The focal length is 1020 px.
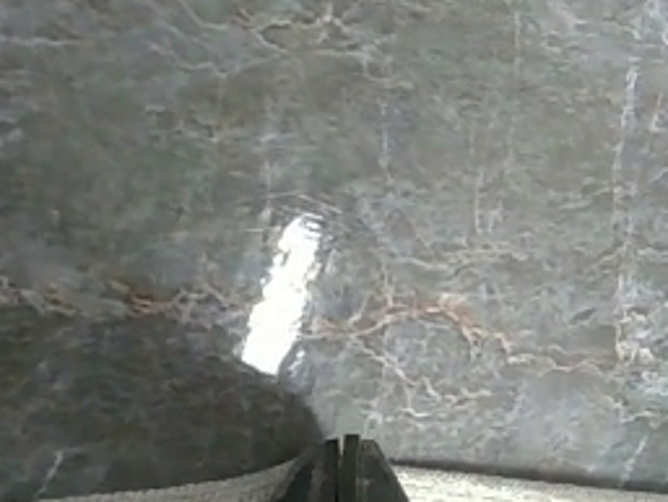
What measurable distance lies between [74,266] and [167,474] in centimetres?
3.3

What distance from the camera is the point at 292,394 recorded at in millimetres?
144

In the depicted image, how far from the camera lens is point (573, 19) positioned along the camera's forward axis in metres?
0.16

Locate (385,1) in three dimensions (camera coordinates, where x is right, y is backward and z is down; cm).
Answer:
(0.7, -13.5, -3.2)

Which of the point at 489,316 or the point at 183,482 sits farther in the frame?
the point at 489,316

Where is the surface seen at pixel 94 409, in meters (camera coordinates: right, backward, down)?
(-0.030, -0.126, 0.020)

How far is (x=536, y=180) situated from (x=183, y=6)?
67 millimetres

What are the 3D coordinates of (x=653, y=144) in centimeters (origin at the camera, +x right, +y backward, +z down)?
(5.5, -17.6, -1.8)

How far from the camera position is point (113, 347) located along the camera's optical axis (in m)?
0.13

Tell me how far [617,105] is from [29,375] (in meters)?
0.10

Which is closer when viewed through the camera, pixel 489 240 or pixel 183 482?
pixel 183 482

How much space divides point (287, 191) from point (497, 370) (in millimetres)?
55

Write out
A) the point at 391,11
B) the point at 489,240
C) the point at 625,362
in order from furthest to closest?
the point at 625,362 → the point at 489,240 → the point at 391,11

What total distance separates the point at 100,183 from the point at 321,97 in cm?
3.2

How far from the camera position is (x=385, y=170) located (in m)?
0.14

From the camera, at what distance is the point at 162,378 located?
5.15 inches

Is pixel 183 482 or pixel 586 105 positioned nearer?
pixel 183 482

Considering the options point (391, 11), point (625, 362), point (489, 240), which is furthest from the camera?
point (625, 362)

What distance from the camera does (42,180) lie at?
115 millimetres

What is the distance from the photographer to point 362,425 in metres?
0.15

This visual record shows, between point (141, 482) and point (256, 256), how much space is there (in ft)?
0.11

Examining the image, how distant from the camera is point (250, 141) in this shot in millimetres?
129

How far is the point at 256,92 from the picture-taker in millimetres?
128
